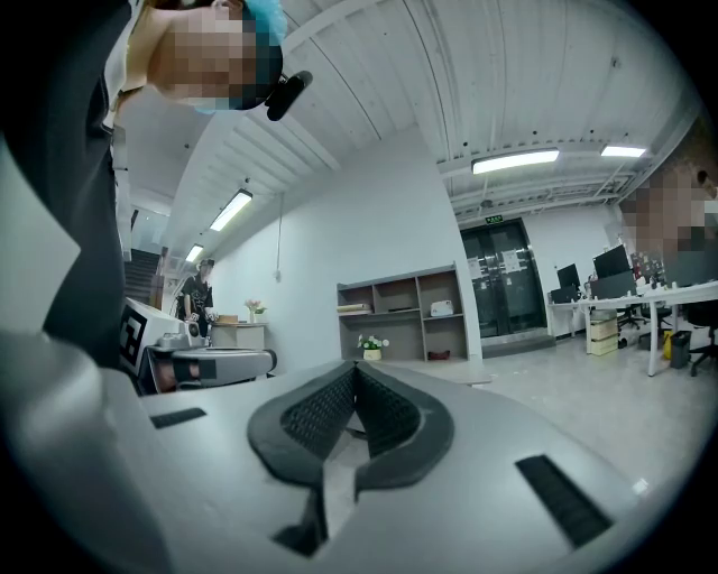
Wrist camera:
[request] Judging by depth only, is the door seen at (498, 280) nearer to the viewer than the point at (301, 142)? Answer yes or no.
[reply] No.
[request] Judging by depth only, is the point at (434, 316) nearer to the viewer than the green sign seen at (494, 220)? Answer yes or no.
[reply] Yes.
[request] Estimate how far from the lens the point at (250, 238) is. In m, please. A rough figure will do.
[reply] 2.59 meters.
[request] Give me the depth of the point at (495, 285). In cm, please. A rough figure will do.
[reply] 306 centimeters.
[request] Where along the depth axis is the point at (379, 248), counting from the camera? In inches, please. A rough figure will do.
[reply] 54 inches.
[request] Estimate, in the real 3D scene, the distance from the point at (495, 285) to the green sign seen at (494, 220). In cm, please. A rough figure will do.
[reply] 137 centimeters.
